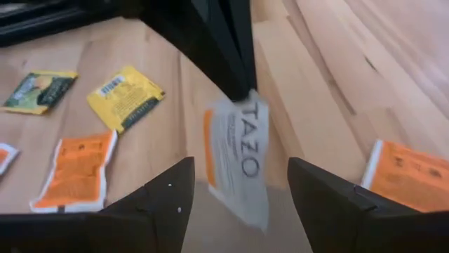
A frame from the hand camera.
### The gripper should point straight at the yellow sachet at pixel (130,95). How far must it move in each in-plane direction? [mm] Use a full sentence.
The in-plane displacement between the gripper axis and the yellow sachet at pixel (130,95) amounts to 109 millimetres left and 3 millimetres up.

### By how much should the gripper move forward to bring its tips level with the yellow sachet at pixel (130,95)? [mm] Use a full sentence.
In the pointing direction, the distance still to close between the jaws and the yellow sachet at pixel (130,95) is 142 millimetres.

